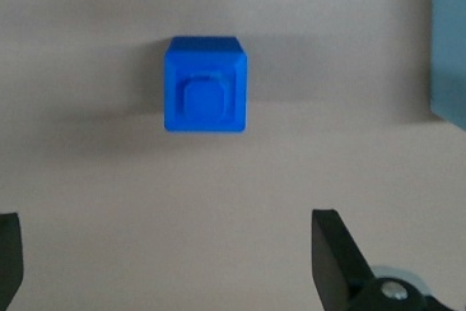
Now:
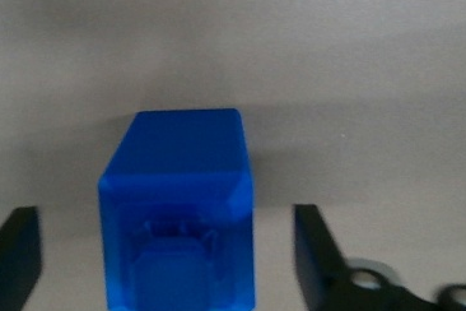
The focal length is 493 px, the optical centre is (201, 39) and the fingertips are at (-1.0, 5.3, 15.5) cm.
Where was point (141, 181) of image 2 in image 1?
[188, 54]
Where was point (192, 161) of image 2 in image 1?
[214, 48]
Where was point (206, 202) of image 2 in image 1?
[223, 64]
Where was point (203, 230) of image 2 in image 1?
[220, 78]
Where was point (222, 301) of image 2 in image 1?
[228, 119]
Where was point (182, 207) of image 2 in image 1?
[210, 67]
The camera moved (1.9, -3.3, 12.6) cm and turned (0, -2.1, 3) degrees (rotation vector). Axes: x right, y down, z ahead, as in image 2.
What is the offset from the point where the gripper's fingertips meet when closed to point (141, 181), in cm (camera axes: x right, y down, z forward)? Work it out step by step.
Match in image 1: (188, 54)
Lens distortion: small
Without the rotation = (188, 54) rotated by (0, 2.1, -3) degrees = (207, 54)
Parallax in y = 54 − 181 = -127 px
Pixels from centre = 54 − 39 = 15 px
Depth = (focal length × move down − pixels from centre × move ahead) / parallax = (493 × (-3.3) − 15 × 12.6) / (-127) = (-1626.9 − 189) / (-127) = -1815.9 / (-127) = 14.3 cm
Right of the camera = (x − centre x) × depth / focal length = (141 − 201) × 14.3 / 493 = -1.7 cm
Down from the camera = (y − centre y) × depth / focal length = (181 − 39) × 14.3 / 493 = 4.1 cm
Offset = (right, down, depth) − fingertips = (-1.7, 4.1, 14.3) − (-1.0, 5.3, 15.5) = (-0.7, -1.2, -1.2) cm
Would closing now pinch that exact spot? maybe
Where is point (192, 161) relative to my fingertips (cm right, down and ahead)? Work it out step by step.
Match in image 1: (214, 48)
Lens distortion: small
Without the rotation = (214, 48) rotated by (0, 2.1, -3) degrees = (233, 47)
Parallax in y = 47 − 161 = -114 px
Pixels from centre = 47 − 39 = 8 px
Depth = (focal length × move down − pixels from centre × move ahead) / parallax = (493 × (-3.3) − 8 × 12.6) / (-114) = (-1626.9 − 100.8) / (-114) = -1727.7 / (-114) = 15.2 cm
Right of the camera = (x − centre x) × depth / focal length = (192 − 201) × 15.2 / 493 = -0.3 cm
Down from the camera = (y − centre y) × depth / focal length = (161 − 39) × 15.2 / 493 = 3.8 cm
Offset = (right, down, depth) − fingertips = (-0.3, 3.8, 15.2) − (-1.0, 5.3, 15.5) = (0.7, -1.5, -0.3) cm
Would closing now pinch that exact spot? maybe
